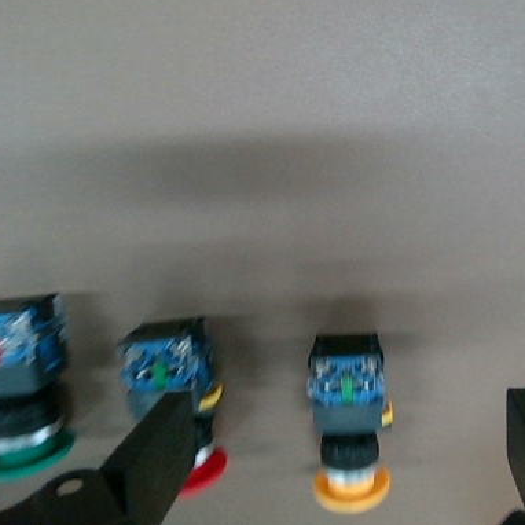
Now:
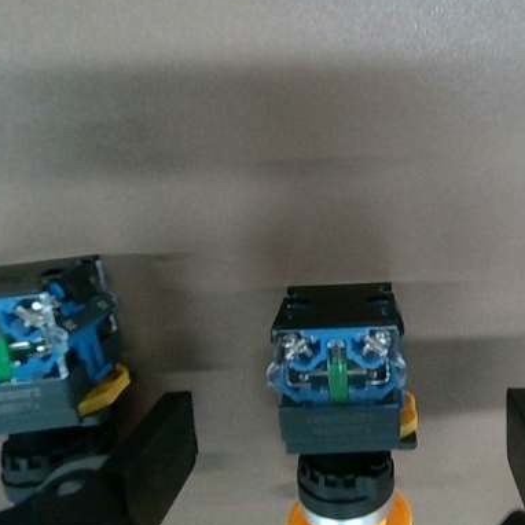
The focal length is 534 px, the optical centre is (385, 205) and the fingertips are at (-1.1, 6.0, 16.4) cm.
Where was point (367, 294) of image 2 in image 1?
[363, 339]
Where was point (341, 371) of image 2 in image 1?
[348, 384]
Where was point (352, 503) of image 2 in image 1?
[353, 461]
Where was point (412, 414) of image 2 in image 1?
[389, 411]
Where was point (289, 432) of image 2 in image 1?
[318, 421]
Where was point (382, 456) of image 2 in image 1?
[371, 435]
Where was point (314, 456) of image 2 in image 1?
[331, 436]
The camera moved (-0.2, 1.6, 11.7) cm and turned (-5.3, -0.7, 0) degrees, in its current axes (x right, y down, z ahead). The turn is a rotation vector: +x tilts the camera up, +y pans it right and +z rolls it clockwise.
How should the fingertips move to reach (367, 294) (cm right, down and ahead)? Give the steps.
Same point in image 1: (363, 339)
Lens distortion: small
Corrected for the turn = (363, 339) rotated by (5.3, 0.7, 0) degrees = (370, 287)
Shift in y = 287 − 294 = -7 px, too small to triangulate
Depth by eye ≈ 15.7 cm
Right of the camera = (x − centre x) × depth / focal length = (367 − 385) × 15.7 / 534 = -0.5 cm
Down from the camera = (y − centre y) × depth / focal length = (294 − 205) × 15.7 / 534 = 2.6 cm
From the fingertips = (right, down, depth) − fingertips = (-0.5, 2.6, 15.7) − (-1.1, 6.0, 16.4) = (0.6, -3.4, -0.7) cm
Would closing now pinch that exact spot? no
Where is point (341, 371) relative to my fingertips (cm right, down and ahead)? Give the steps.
Same point in image 1: (348, 384)
Lens distortion: small
Corrected for the turn = (348, 384) rotated by (5.3, 0.7, 0) degrees = (355, 330)
Shift in y = 330 − 371 = -41 px
Pixels from centre = 330 − 205 = 125 px
Depth = (focal length × move down − pixels from centre × move ahead) / shift = (534 × 1.6 − 125 × 11.7) / (-41) = (854.4 − 1462.5) / (-41) = -608.1 / (-41) = 14.8 cm
Right of the camera = (x − centre x) × depth / focal length = (341 − 385) × 14.8 / 534 = -1.2 cm
Down from the camera = (y − centre y) × depth / focal length = (371 − 205) × 14.8 / 534 = 4.6 cm
From the fingertips = (right, down, depth) − fingertips = (-1.2, 4.6, 14.8) − (-1.1, 6.0, 16.4) = (-0.1, -1.4, -1.6) cm
Would closing now pinch that exact spot? maybe
